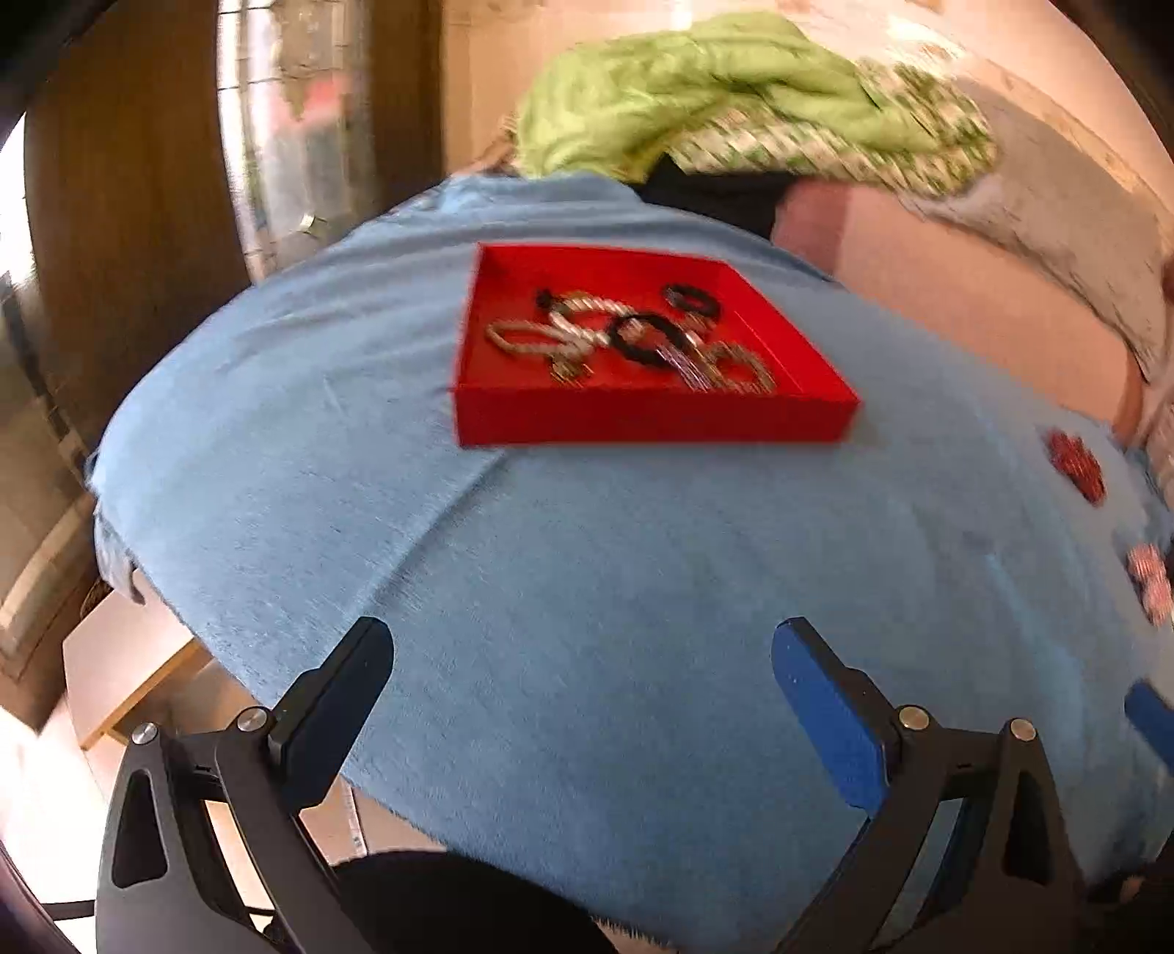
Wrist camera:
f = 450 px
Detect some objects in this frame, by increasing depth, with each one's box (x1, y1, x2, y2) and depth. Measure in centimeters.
red box: [452, 244, 859, 446], 20.4 cm
black hair tie: [607, 312, 693, 368], 27.6 cm
beaded bracelet: [485, 321, 594, 360], 28.1 cm
black hair tie: [663, 283, 721, 321], 37.9 cm

